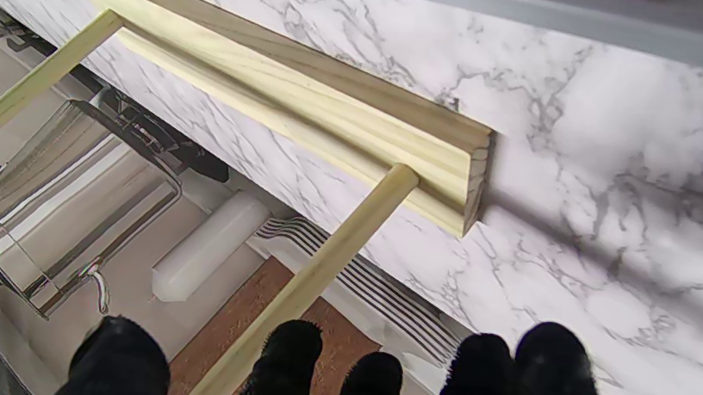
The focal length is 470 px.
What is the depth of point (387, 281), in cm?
48.7
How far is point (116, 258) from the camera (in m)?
0.578
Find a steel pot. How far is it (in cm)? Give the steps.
Location: (62, 206)
Endpoints: (5, 285), (109, 119)
Size in the image = sqrt((109 - 5)^2 + (285 - 119)^2) = 196 px
Actual size: about 27.4 cm
Depth = focal length * actual size / size in the image = 470 * 27.4 / 196 = 65.7 cm
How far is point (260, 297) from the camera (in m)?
0.523
